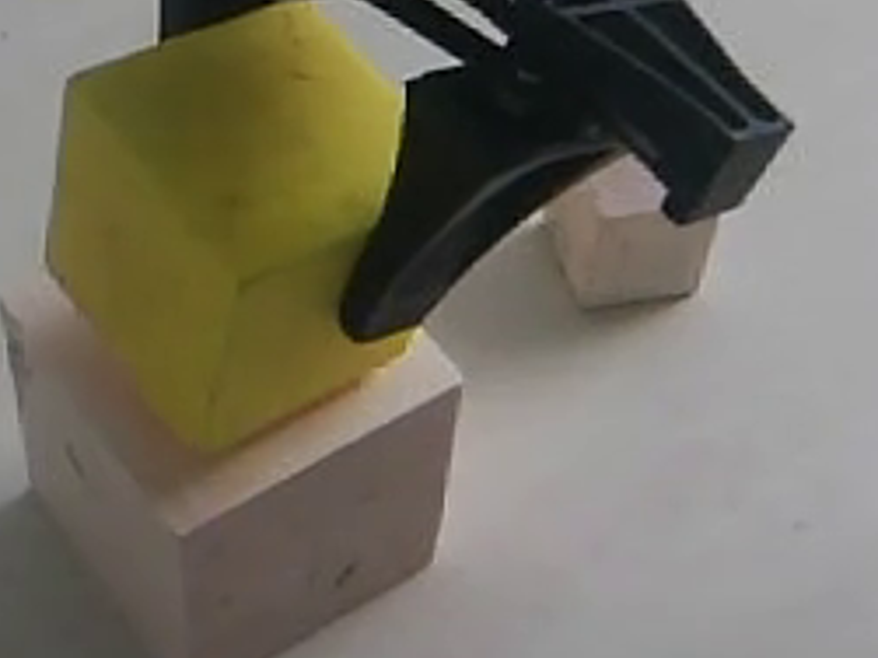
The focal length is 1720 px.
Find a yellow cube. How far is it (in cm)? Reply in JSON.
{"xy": [225, 155], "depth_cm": 32.9}
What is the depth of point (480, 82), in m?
0.310
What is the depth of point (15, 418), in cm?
47.9
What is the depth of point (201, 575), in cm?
38.1
